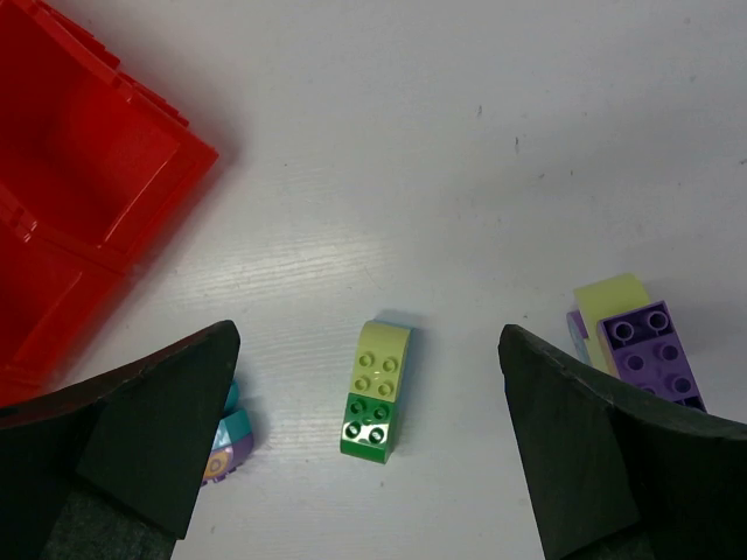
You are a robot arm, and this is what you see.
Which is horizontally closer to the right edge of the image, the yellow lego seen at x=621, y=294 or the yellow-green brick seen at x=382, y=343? The yellow lego.
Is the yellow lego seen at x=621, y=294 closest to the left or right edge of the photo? Right.
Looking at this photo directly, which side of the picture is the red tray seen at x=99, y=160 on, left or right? Left.
